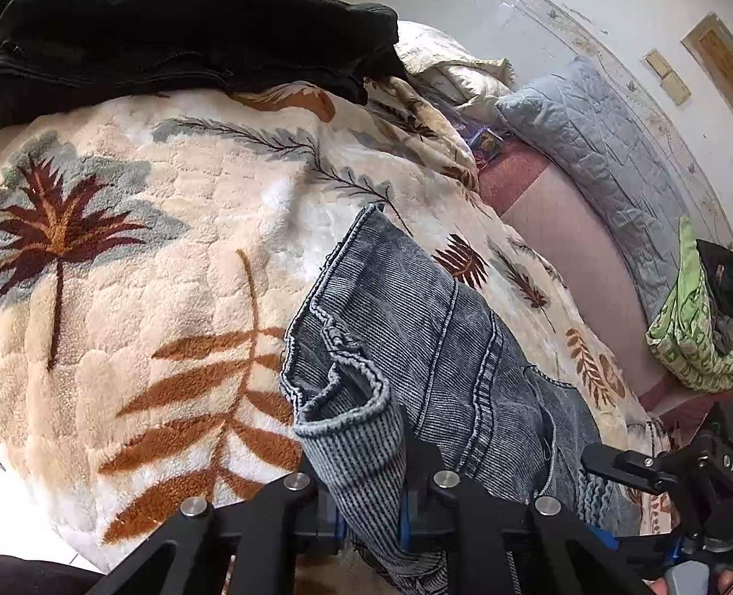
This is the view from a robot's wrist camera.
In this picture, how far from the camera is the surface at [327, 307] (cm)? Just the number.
14.2
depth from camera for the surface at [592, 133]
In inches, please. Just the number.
19.9
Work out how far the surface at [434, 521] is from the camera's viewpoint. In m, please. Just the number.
0.067
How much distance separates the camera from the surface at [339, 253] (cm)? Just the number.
16.6
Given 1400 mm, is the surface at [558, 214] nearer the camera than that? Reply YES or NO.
YES
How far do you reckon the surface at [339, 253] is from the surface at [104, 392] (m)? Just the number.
0.124
